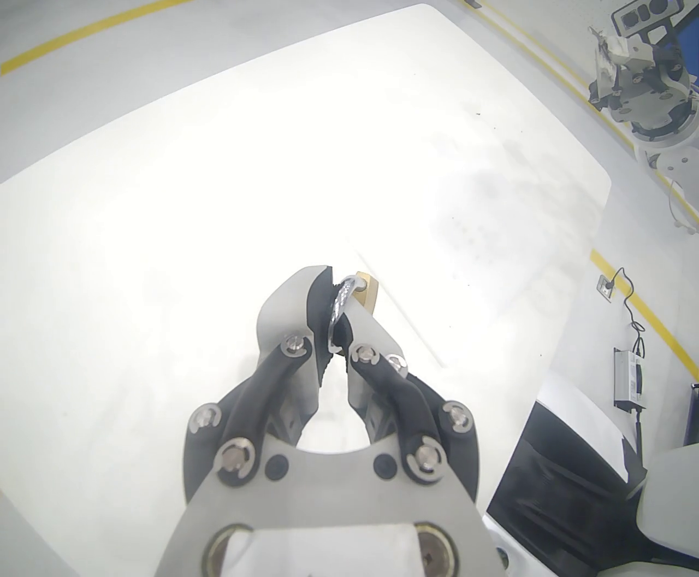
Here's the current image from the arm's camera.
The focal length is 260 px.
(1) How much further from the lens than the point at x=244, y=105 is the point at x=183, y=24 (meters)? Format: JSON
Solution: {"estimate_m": 0.878}
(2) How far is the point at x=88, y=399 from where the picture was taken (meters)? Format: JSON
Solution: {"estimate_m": 0.207}
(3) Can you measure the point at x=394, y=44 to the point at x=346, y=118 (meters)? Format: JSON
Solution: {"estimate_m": 0.241}
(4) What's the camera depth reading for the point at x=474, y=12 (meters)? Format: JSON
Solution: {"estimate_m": 2.181}
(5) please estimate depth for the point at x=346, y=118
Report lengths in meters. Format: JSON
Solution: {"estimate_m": 0.369}
